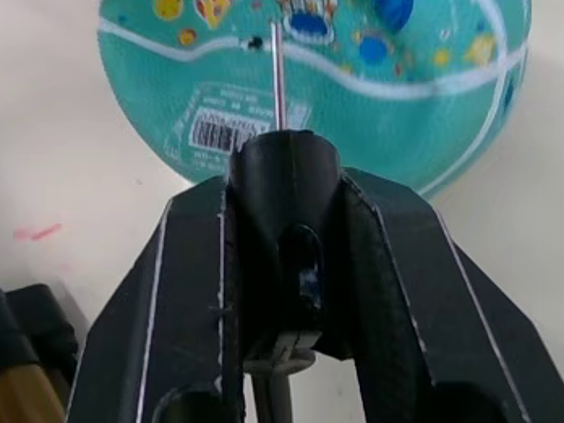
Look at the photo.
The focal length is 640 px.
depth difference (point (302, 94) farther than point (295, 282)) ... 158 mm
depth of point (174, 20) ... 253 mm
estimated 3D distance, point (412, 89) to point (174, 20) ... 101 mm
point (514, 349) camera range ... 66 mm
point (365, 96) z-depth ... 227 mm
range point (295, 282) to point (302, 94) ... 166 mm
point (412, 89) depth estimate ... 220 mm
